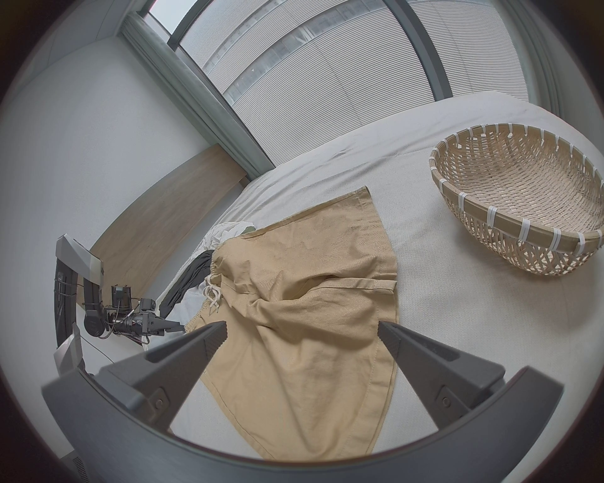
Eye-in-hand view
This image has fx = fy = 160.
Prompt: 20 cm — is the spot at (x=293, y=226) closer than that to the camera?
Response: No.

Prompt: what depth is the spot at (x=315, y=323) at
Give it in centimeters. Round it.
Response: 16 cm.

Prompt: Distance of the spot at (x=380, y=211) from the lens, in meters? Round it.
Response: 0.27 m.

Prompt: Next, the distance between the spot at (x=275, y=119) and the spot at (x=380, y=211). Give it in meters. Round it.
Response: 1.23 m.

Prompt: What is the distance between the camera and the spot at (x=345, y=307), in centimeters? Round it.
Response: 16 cm.

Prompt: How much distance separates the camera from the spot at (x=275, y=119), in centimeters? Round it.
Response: 106 cm.

